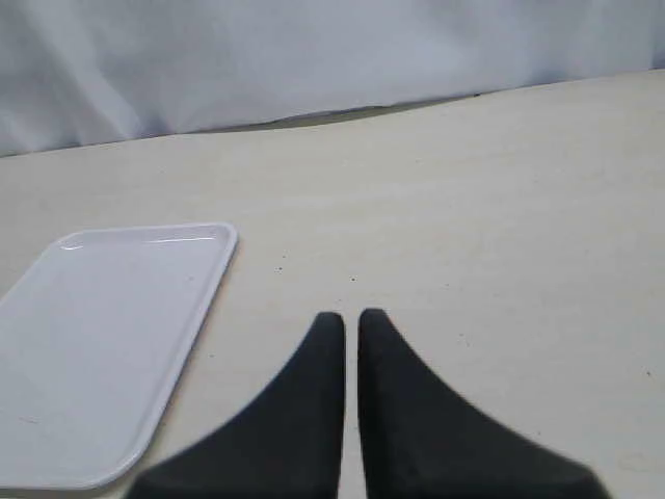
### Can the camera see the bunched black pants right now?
No

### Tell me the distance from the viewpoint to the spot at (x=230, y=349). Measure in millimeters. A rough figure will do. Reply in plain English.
It's about 379 millimeters away.

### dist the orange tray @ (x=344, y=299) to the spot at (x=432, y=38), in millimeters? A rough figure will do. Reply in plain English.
I can't find the orange tray in this picture.

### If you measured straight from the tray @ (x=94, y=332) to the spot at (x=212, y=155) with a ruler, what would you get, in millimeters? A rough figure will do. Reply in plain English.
My estimate is 309 millimeters.

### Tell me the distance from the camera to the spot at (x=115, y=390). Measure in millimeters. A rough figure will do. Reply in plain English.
It's about 363 millimeters away.

